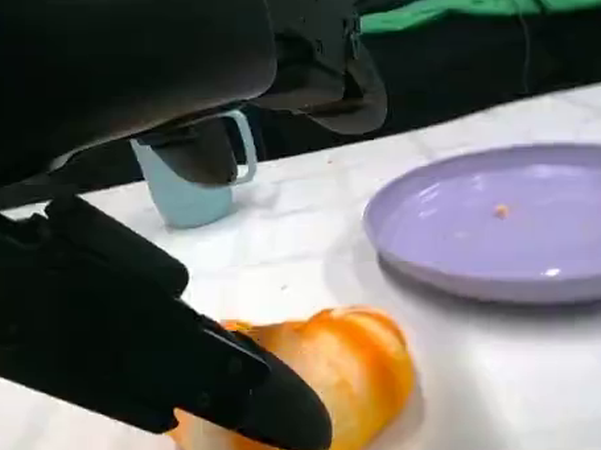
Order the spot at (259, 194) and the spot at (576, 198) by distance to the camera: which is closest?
the spot at (576, 198)

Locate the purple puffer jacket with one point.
not in the image

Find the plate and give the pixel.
(543, 238)

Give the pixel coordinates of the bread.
(332, 388)

